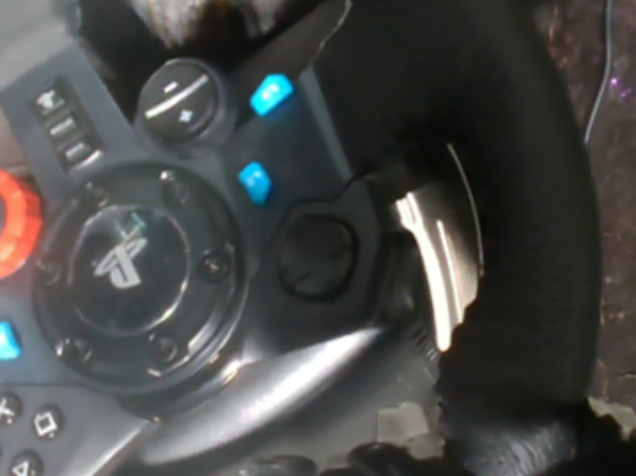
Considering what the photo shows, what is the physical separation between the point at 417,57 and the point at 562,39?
24.5cm

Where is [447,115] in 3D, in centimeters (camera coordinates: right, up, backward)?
(3.4, 3.2, -20.8)

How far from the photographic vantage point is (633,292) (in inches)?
19.58

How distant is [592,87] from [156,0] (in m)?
0.23

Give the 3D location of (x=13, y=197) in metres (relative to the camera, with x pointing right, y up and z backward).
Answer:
(-0.094, 0.013, -0.254)

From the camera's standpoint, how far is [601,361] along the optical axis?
0.52 m

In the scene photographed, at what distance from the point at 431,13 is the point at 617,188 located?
0.30 metres

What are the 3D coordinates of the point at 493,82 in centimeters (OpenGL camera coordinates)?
(4.7, 4.2, -21.3)

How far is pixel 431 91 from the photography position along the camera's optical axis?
20.7 centimetres

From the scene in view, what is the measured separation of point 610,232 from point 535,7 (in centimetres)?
14.6

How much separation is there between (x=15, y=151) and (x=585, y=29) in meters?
0.29

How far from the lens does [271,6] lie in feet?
1.27

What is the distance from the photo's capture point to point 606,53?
428 mm

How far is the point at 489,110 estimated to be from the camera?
0.21 m

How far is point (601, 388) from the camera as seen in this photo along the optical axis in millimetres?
526

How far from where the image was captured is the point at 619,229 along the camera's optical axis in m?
0.48

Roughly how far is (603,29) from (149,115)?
0.960ft

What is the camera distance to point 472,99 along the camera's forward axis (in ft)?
0.70
